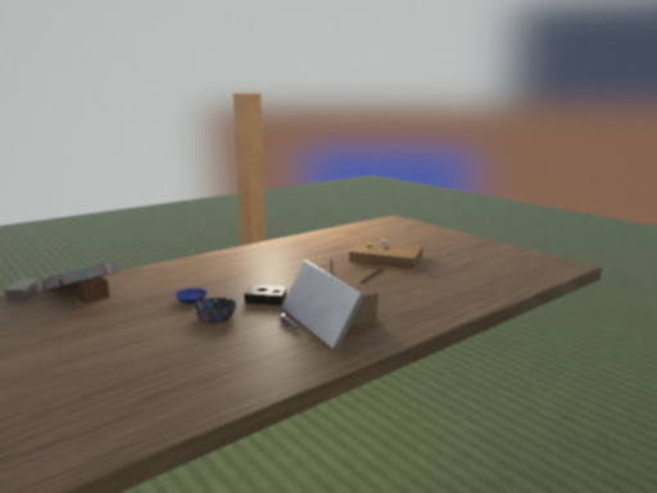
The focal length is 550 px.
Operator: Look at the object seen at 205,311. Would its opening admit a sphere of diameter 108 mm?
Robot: Nope
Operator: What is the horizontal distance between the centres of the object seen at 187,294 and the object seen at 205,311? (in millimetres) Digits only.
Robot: 92
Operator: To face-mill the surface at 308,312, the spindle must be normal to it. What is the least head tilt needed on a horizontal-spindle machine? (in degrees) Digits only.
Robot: 31
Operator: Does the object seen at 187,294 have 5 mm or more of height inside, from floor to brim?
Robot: Yep
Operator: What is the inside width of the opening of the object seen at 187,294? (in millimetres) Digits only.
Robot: 53
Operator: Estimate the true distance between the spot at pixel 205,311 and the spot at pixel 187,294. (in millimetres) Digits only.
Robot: 94
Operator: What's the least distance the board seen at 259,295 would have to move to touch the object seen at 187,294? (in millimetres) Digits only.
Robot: 69
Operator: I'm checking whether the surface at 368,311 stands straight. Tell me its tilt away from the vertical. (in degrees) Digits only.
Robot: 0
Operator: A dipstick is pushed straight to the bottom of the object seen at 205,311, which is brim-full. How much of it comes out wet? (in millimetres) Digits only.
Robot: 15
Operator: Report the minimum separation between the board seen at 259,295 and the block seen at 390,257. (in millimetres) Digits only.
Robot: 233
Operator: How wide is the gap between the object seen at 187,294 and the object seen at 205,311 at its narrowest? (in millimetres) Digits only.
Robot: 31
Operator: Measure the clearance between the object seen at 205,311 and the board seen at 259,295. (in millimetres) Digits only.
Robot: 30
